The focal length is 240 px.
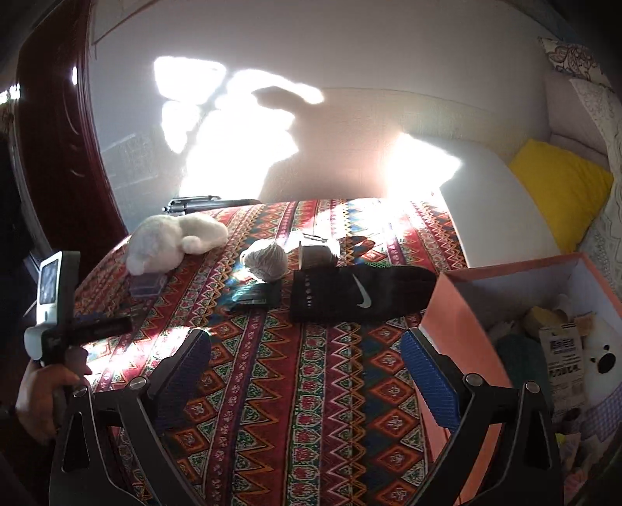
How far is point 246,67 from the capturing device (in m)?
0.446

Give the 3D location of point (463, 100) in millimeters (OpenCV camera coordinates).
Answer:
(442, -457, 438)

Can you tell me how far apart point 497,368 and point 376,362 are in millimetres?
156

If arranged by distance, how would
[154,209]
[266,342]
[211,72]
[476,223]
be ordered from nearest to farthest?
[266,342], [476,223], [211,72], [154,209]

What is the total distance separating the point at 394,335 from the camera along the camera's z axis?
27.2 cm

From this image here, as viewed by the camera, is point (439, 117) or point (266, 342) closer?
point (266, 342)

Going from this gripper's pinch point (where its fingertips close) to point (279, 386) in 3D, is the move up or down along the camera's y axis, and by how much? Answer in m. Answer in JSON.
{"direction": "down", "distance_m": 0.095}

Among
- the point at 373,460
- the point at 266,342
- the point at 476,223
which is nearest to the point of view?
the point at 373,460

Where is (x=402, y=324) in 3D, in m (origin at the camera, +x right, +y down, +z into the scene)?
(0.124, 0.077, 0.282)

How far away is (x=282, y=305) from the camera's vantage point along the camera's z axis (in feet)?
1.078

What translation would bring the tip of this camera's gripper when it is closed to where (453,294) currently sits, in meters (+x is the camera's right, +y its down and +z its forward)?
(0.113, -0.014, 0.031)

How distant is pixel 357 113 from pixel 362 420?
2.089ft

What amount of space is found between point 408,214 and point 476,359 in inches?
17.73

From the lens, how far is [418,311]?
0.967 ft

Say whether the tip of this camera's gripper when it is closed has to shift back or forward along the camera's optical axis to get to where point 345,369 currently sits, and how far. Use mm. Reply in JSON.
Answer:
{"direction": "forward", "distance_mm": 116}

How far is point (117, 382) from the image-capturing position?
22.6 cm

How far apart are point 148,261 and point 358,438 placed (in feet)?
1.340

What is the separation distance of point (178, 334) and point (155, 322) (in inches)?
2.34

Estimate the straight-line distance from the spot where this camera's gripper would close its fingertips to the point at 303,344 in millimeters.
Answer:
160

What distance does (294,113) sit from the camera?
0.531 m

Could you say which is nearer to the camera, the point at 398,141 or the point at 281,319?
the point at 281,319

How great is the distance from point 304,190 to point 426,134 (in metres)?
0.392

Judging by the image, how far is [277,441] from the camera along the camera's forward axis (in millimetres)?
185

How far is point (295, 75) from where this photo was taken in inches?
18.20

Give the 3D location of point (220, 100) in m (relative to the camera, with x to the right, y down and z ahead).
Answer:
(-0.230, -0.441, 0.504)

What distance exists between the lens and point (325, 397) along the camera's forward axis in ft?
0.723

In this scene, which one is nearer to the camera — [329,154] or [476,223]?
[476,223]
